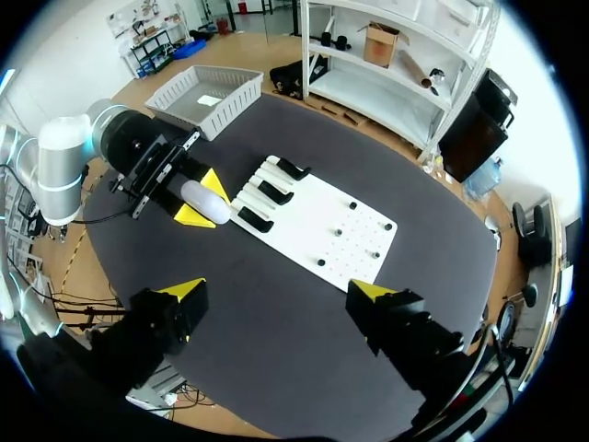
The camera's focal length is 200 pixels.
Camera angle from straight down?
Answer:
approx. 19 deg
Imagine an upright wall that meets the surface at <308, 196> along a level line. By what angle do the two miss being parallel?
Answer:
approx. 90 deg
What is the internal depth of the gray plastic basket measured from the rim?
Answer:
approx. 74 millimetres
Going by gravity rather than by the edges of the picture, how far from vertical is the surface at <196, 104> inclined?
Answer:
approx. 89 deg
